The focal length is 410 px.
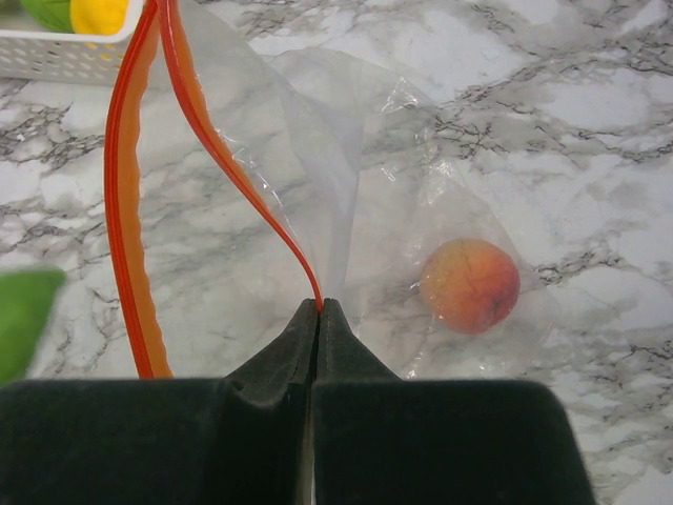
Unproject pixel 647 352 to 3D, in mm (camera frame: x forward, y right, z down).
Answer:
(302, 228, 73)

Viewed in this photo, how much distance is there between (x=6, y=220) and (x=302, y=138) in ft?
0.920

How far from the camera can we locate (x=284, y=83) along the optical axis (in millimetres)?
355

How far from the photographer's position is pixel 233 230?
1.137 feet

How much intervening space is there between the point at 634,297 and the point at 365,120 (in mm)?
250

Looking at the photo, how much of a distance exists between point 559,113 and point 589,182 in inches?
2.39

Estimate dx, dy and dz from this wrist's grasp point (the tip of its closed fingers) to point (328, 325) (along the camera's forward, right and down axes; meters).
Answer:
(-0.033, 0.003, 0.000)

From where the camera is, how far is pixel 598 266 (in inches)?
12.31

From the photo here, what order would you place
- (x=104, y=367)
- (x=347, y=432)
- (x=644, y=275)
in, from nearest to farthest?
1. (x=347, y=432)
2. (x=644, y=275)
3. (x=104, y=367)

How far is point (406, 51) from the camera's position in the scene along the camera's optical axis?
1.141 ft

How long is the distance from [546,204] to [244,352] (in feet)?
0.878

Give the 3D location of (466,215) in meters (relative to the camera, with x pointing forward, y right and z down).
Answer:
(0.328, 0.101, -0.031)

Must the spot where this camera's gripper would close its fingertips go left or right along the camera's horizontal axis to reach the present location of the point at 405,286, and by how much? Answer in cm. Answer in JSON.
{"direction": "right", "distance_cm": 5.8}

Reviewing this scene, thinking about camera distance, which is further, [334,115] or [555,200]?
[334,115]

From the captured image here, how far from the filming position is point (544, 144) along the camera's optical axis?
32.7 cm

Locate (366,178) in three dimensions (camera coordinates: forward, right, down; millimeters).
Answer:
(340, 22, -63)

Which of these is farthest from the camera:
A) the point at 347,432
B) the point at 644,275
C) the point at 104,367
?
the point at 104,367

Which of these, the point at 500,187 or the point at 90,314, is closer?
the point at 500,187

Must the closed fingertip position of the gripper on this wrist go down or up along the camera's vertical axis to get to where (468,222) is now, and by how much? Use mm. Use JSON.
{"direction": "up", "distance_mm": 45}

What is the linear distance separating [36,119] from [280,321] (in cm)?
29.8

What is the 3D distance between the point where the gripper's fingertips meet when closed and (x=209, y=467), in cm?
11.4

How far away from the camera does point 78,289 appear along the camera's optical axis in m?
0.356

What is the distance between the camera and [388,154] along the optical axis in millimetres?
340

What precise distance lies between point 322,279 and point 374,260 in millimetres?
46

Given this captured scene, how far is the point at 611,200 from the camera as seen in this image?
317mm

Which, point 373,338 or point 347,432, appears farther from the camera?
point 373,338

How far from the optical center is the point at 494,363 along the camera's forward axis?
0.313 meters
